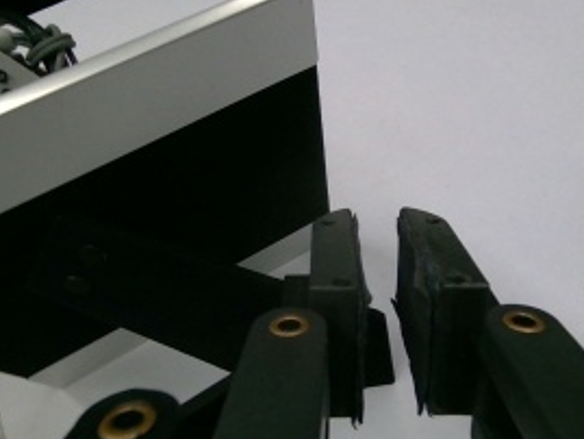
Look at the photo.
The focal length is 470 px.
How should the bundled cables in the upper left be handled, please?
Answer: Gently, without tugging them
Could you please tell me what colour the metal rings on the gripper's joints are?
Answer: Brass or gold
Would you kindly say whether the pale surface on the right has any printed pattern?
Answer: No, it looks plain, with no printed pattern.
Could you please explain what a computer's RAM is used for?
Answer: RAM temporarily holds the data and programs the computer is currently using.
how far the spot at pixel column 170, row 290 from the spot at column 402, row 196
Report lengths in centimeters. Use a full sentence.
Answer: Taking depth into account, the spot at pixel column 170, row 290 and the spot at column 402, row 196 are 16.2 centimeters apart.
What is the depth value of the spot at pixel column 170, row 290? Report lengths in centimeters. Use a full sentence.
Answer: Measured from the camera, the spot at pixel column 170, row 290 is 15.1 centimeters away.
